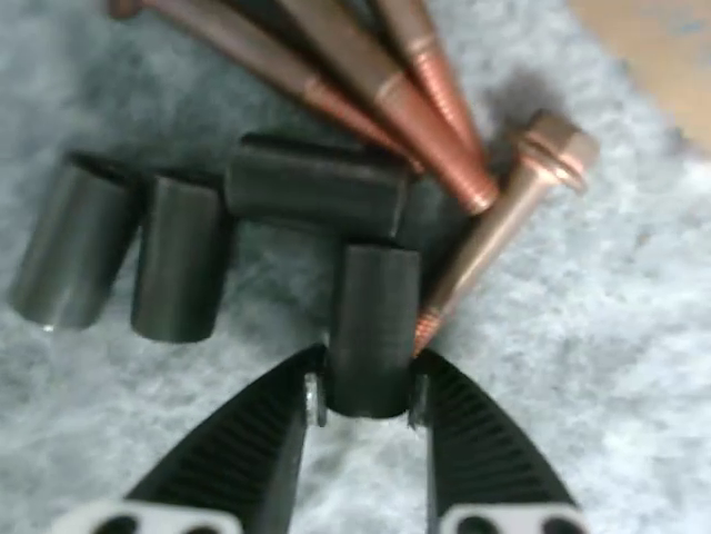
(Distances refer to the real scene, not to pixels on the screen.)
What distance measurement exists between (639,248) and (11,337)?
0.147 meters

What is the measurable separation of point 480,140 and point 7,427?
0.133 m

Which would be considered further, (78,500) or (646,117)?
(78,500)

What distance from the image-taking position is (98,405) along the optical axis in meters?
0.123

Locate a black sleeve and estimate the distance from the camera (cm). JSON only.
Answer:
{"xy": [372, 316], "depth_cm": 9.6}

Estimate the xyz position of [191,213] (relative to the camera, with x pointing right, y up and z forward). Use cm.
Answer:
(-3.5, 1.1, 9.8)

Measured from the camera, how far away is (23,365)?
12.0 cm

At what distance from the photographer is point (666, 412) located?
0.124 meters

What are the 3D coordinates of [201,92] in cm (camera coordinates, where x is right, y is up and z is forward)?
(-3.5, 3.7, 10.5)

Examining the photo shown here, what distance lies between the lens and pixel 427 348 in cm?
11.9

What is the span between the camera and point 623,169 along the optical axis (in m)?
0.109

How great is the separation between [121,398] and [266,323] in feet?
0.134

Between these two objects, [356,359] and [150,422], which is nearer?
[356,359]

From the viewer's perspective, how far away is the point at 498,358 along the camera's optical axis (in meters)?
0.120

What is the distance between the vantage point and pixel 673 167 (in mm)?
109

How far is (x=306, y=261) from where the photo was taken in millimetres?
114

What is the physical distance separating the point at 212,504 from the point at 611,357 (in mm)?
94
